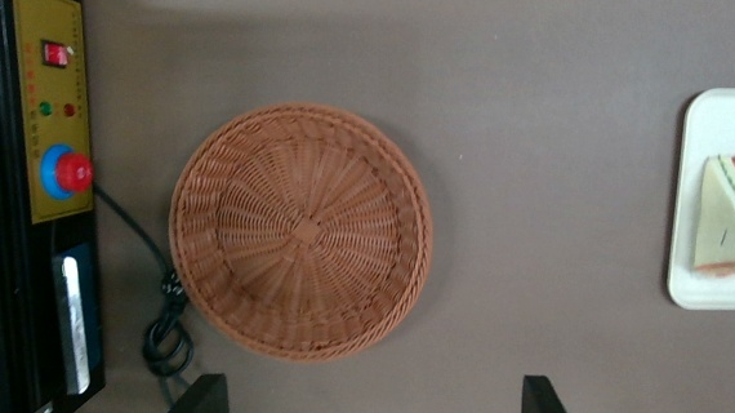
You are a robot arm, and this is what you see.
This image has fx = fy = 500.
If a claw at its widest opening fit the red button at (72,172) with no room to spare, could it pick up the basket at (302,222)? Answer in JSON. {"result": "no"}
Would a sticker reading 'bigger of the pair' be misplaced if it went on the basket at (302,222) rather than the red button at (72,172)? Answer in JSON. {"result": "no"}
